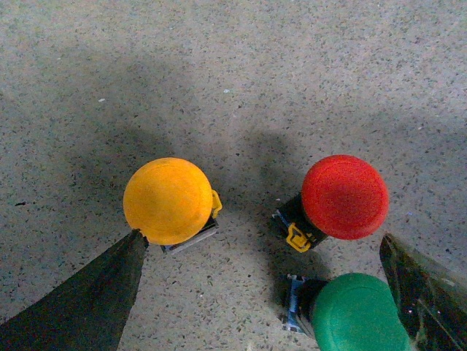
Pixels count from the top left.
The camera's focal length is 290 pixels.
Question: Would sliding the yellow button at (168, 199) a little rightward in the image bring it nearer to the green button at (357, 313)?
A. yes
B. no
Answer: A

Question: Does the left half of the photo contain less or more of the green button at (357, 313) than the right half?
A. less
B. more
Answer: A

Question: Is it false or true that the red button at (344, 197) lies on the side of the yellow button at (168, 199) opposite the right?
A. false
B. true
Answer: A

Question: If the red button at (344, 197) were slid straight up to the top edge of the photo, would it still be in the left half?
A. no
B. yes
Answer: A

